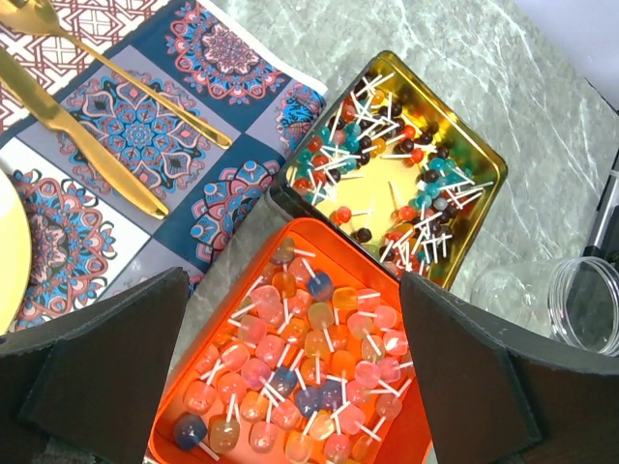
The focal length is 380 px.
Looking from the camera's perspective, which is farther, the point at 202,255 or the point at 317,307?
the point at 317,307

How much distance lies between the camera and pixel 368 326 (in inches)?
12.92

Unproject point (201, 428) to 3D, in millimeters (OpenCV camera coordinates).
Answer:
(-77, 140, 271)

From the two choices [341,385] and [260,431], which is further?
[341,385]

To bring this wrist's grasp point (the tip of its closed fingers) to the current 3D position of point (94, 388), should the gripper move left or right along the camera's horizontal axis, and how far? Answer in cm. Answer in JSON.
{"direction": "left", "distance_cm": 4.3}

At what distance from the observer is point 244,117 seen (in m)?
0.330

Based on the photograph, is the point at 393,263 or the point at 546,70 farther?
the point at 546,70

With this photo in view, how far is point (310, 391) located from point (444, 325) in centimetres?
22.9

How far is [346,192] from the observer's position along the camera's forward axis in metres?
0.351

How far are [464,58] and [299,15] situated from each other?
20.9 centimetres

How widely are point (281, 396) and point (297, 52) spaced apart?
0.312 meters

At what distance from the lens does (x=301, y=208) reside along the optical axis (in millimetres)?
290

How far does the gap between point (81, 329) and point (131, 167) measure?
0.236 meters

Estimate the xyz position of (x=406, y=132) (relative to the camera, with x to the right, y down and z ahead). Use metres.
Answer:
(0.098, -0.101, 0.376)

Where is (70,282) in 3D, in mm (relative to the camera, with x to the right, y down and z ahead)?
(-167, 34, 264)

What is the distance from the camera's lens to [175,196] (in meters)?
0.299

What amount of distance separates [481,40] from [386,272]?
35.5cm

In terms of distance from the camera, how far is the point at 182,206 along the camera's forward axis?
300mm

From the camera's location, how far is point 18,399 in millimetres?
64

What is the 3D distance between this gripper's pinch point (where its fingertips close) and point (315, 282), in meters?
0.172

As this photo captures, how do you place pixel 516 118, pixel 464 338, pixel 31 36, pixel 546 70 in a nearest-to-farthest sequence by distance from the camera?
pixel 464 338, pixel 31 36, pixel 516 118, pixel 546 70

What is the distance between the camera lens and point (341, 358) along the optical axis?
12.47 inches

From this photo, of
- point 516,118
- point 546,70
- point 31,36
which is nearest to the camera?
point 31,36

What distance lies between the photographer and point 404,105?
14.92 inches

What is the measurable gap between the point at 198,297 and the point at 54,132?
0.529ft

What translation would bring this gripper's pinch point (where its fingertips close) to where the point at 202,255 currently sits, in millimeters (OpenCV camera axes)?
(-75, -1, 140)

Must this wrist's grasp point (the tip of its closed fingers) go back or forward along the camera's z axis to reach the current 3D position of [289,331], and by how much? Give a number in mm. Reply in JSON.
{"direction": "forward", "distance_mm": 157}
